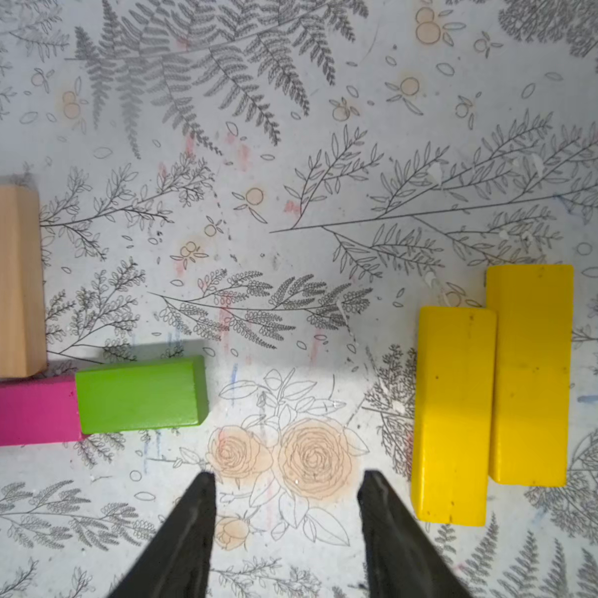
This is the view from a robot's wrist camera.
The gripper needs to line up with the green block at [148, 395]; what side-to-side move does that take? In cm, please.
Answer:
6.9 to the left
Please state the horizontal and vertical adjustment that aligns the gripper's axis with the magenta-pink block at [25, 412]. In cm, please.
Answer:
13.3 to the left, then 3.4 down
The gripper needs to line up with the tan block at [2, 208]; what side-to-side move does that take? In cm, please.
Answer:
14.5 to the left
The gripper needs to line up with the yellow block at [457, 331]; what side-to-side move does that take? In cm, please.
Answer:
7.4 to the right
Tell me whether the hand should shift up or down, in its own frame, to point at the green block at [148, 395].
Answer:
down
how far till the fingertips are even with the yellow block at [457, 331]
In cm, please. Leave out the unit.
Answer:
6.5
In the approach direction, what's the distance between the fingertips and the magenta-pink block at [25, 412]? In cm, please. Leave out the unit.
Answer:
6.3
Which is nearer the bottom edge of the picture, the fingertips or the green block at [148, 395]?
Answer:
the fingertips
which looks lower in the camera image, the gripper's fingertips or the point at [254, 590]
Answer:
the point at [254, 590]
